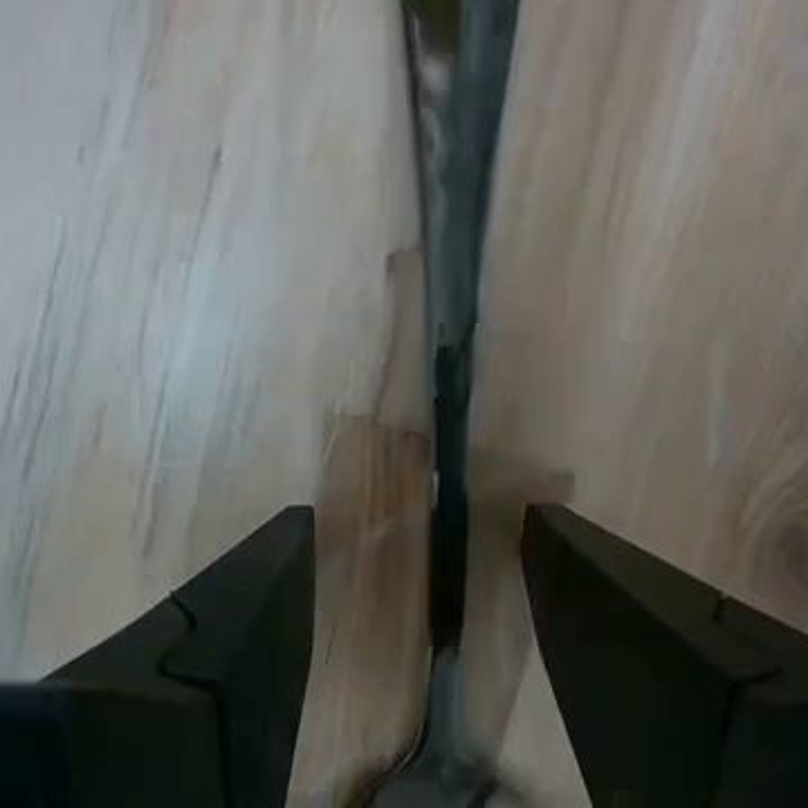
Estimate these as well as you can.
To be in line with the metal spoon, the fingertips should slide 6 mm to the right.
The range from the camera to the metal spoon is 110 mm.
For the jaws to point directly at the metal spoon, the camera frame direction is up.
